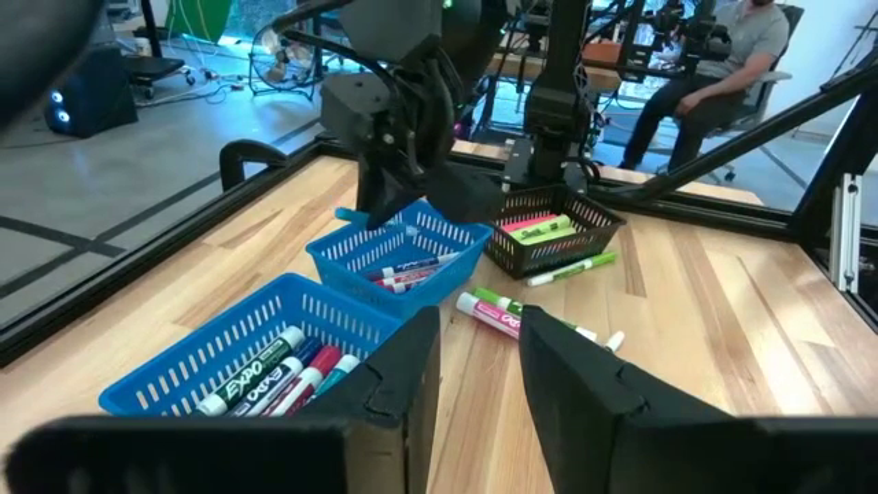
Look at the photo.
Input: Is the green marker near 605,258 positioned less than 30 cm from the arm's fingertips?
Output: No
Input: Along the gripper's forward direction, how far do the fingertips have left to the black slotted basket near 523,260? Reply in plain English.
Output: Along where the gripper points, the separation between its tips and the black slotted basket near 523,260 is 33.2 cm.
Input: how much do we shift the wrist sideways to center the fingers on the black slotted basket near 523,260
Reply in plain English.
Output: Measured sideways from the fingers, the position of the black slotted basket near 523,260 is 7.3 cm right.
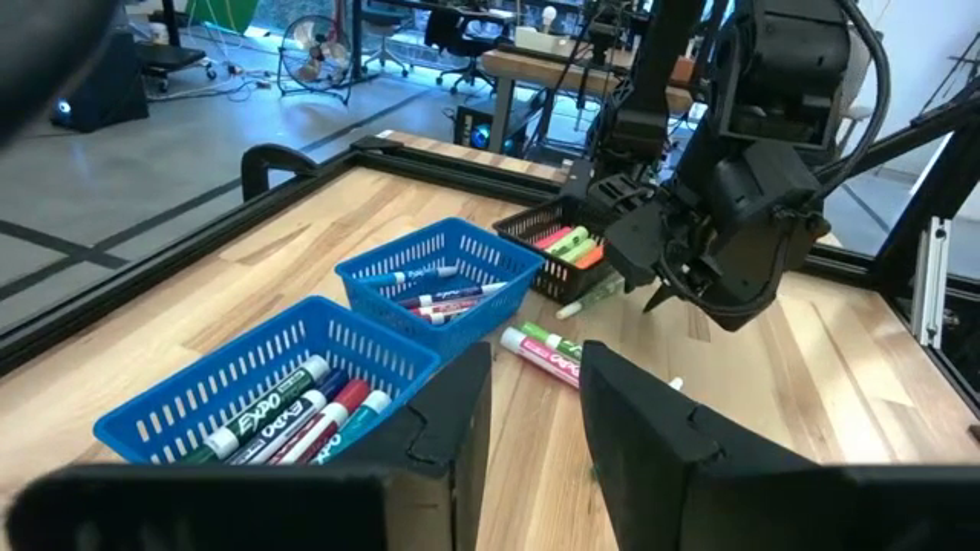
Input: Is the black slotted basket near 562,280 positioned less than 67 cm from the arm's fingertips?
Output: Yes
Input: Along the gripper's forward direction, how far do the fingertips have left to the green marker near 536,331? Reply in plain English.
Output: Along where the gripper points, the separation between its tips and the green marker near 536,331 is 28.8 cm.
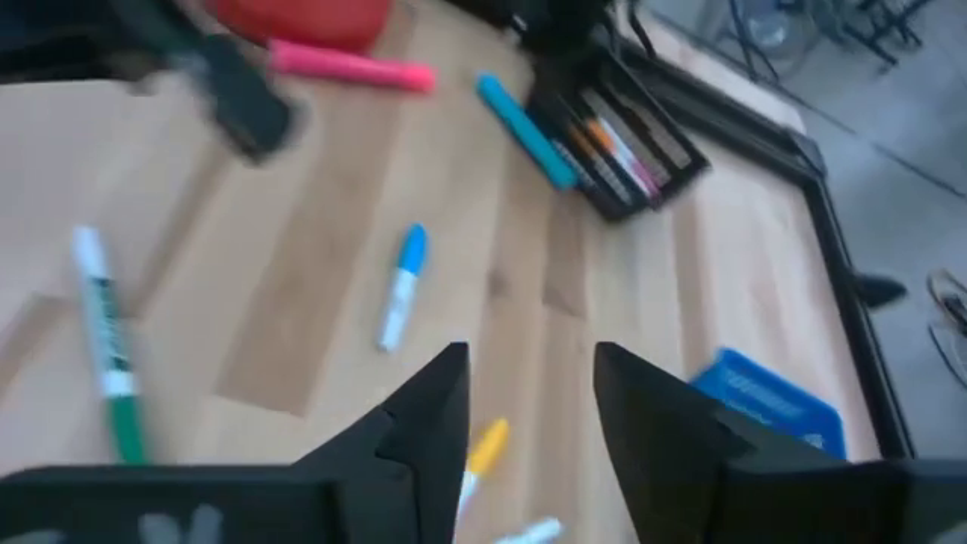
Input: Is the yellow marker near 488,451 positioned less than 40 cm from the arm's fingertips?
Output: Yes
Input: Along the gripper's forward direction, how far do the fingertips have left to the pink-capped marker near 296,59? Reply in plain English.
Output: Along where the gripper points, the separation between its tips and the pink-capped marker near 296,59 is 27.3 cm.
